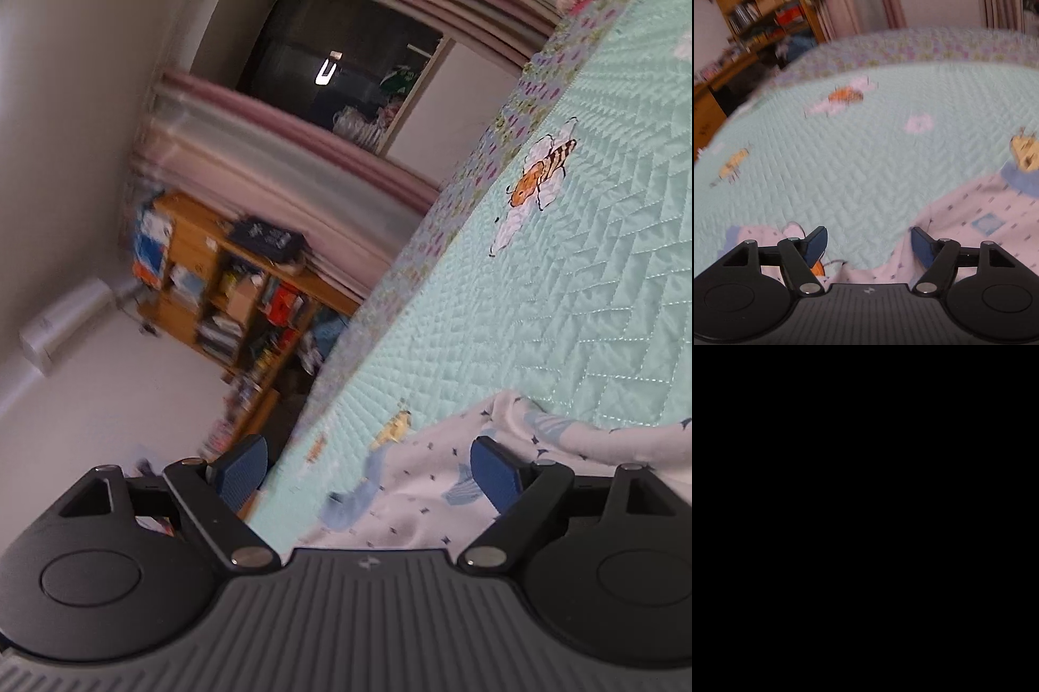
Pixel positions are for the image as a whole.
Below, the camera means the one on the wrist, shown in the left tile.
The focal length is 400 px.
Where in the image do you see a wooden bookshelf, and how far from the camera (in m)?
(242,297), 2.426 m

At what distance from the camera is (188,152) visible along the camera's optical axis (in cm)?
224.9

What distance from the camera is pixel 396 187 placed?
2088 mm

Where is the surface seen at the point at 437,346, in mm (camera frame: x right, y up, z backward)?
(86, 0, -364)

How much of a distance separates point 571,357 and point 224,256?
2.435 metres

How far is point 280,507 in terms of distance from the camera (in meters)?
0.709

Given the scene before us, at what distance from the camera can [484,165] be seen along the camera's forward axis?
717 mm

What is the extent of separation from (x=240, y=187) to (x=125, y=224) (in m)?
1.164

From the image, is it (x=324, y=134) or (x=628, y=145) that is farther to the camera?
(x=324, y=134)

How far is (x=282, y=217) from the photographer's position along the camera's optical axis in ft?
7.629

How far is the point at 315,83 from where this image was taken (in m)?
2.526

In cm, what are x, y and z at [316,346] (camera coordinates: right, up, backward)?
(-18.0, -0.4, -246.1)

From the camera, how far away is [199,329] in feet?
8.744

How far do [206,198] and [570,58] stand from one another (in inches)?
92.06

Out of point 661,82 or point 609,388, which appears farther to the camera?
point 661,82

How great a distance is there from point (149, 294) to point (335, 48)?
2300 millimetres

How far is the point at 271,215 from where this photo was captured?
2337mm

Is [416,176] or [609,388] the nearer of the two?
[609,388]
